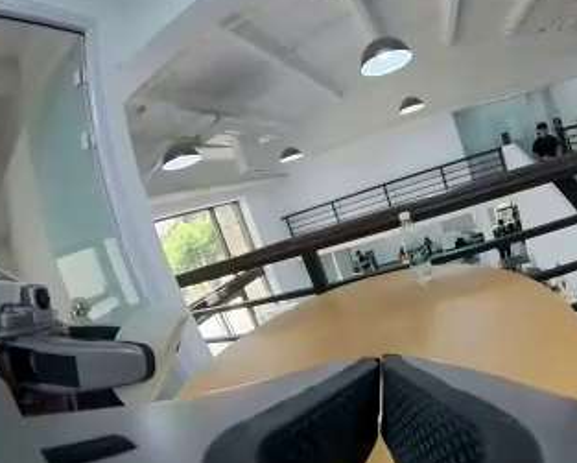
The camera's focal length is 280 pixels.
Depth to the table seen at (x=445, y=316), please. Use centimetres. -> The depth is 57.2 centimetres.
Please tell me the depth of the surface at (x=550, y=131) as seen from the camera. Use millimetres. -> It's roughly 4562 millimetres from the lens.
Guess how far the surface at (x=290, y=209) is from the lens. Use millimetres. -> Looks like 7840 millimetres.
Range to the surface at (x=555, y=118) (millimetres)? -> The surface at (x=555, y=118) sits about 4277 millimetres away.
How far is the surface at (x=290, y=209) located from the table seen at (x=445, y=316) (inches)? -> About 288.2 inches.
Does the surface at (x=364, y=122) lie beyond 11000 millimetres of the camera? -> no
